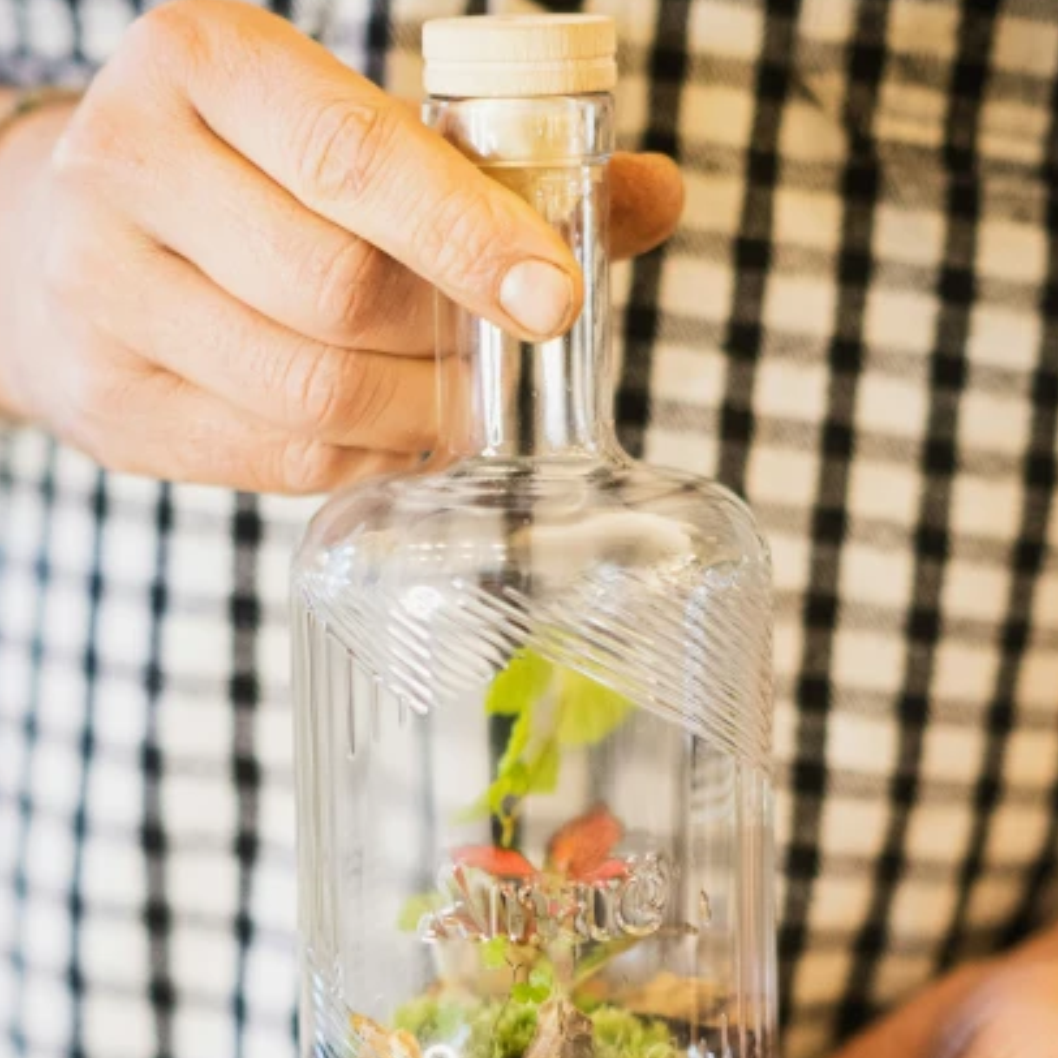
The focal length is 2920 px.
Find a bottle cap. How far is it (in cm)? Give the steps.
Position in the image: (519, 56)
Edges: (426, 58), (613, 53)
Size in pixels = sqrt((613 - 426)^2 + (58 - 53)^2) = 187 px
Actual size: about 3.1 cm
Distance from the camera = focal length * actual size / size in pixels = 2920 * 3.1 / 187 = 48.4 cm
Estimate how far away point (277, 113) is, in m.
0.481
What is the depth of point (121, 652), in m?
0.632
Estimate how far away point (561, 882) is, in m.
0.521
